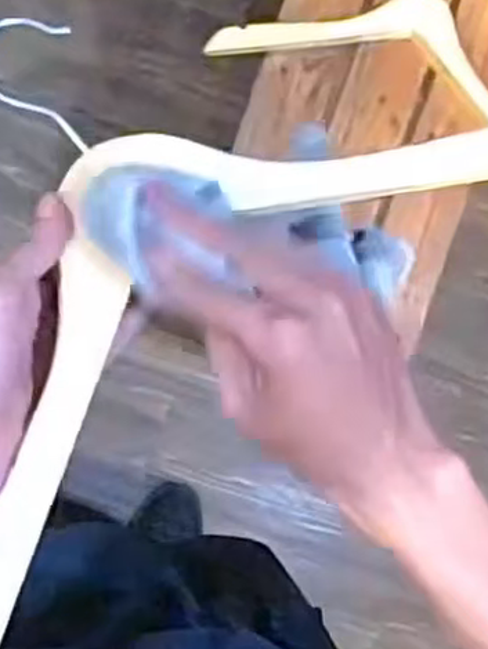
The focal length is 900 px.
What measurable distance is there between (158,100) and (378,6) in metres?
0.602

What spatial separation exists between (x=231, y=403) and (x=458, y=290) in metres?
1.304

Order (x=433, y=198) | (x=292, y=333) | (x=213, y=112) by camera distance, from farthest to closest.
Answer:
(x=213, y=112) → (x=433, y=198) → (x=292, y=333)

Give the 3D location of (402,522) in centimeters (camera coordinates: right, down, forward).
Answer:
(6.8, 8.5, 38.4)

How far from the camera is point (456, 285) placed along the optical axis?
64.21 inches

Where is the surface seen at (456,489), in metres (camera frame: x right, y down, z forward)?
(0.091, 0.071, 0.386)

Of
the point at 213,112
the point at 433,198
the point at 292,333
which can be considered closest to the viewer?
the point at 292,333

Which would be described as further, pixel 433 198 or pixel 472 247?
pixel 472 247

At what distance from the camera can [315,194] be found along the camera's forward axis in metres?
0.444

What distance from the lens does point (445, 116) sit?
1061mm

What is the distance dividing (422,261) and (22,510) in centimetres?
77.5

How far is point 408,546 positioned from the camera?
0.383 metres

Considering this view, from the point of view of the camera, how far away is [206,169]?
1.379 ft

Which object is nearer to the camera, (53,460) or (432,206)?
(53,460)

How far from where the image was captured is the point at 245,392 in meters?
0.385

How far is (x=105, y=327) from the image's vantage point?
1.286 feet

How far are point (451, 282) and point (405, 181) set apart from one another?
3.980 feet

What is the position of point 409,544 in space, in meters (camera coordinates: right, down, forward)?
(0.071, 0.095, 0.384)

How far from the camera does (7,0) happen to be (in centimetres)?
156.9

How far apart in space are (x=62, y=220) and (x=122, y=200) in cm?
3.1

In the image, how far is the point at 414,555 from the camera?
1.255ft

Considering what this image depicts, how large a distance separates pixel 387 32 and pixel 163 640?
808mm

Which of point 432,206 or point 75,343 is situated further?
point 432,206
